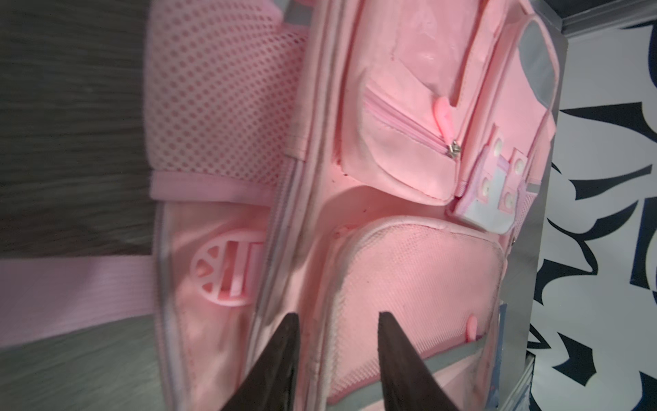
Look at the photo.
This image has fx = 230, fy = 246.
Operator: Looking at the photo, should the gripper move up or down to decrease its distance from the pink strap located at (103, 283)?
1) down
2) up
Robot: 2)
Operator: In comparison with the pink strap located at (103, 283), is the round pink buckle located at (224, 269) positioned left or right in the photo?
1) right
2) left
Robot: 1)
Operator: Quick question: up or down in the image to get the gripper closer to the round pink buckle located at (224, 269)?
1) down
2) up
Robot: 2)
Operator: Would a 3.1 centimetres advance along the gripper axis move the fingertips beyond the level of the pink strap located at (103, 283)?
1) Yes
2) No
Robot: 1)
